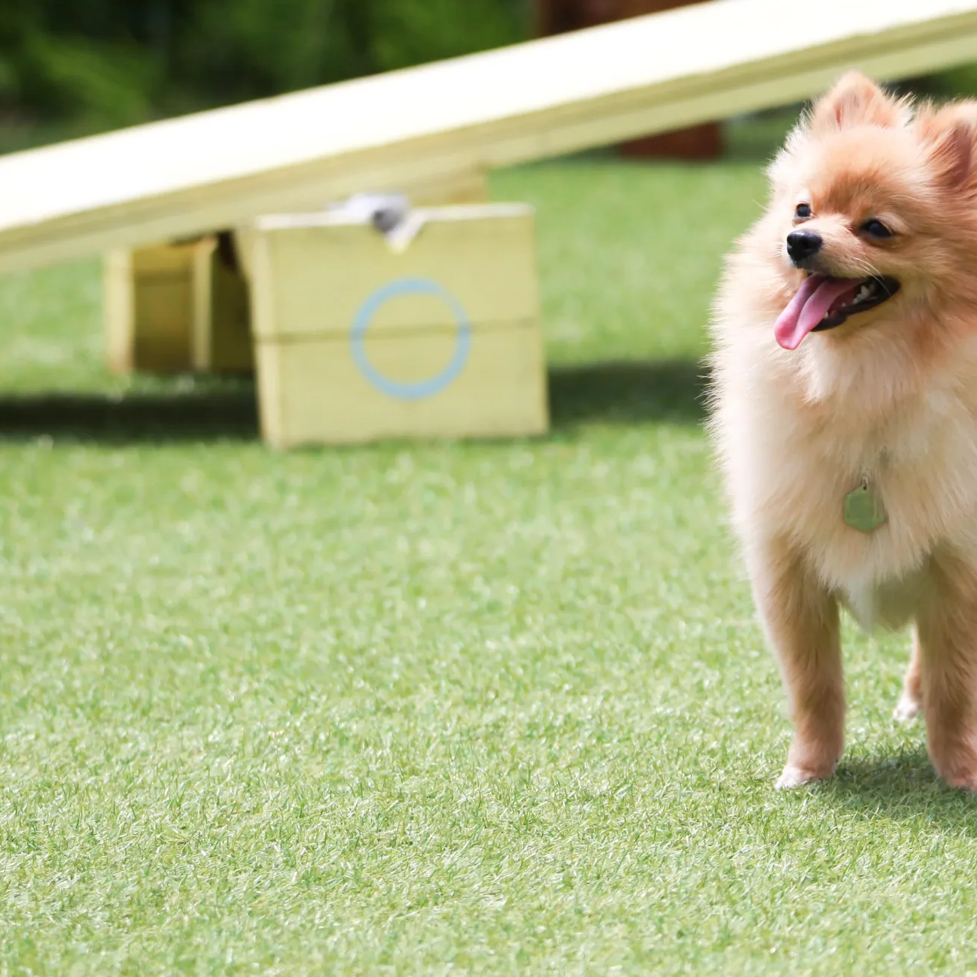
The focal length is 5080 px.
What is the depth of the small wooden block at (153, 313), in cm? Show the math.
Edge pixels: (164, 245), (164, 374)
Actual size ~ 23.6 cm
Apparent size = 374 - 245 = 129 px
Distance from the camera = focal length * actual size / apparent size = 5080 * 23.6 / 129 = 929.4 cm
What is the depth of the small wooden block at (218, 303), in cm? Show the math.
Edge pixels: (223, 232), (223, 373)
Actual size ~ 25.4 cm
Apparent size = 373 - 232 = 141 px
Distance from the camera = focal length * actual size / apparent size = 5080 * 25.4 / 141 = 915.1 cm
